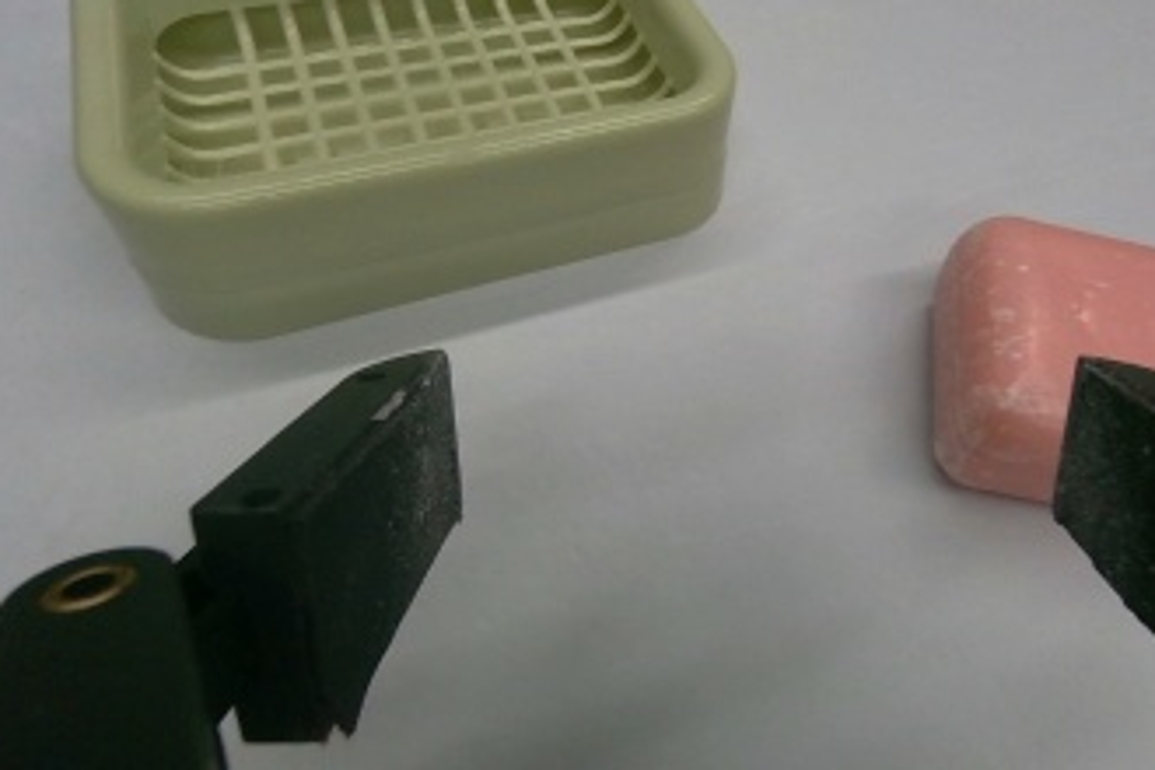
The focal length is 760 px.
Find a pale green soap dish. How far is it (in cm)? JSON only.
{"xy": [397, 124], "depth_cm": 16.0}
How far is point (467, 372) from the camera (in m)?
0.148
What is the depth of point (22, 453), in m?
0.128
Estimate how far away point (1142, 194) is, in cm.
20.4
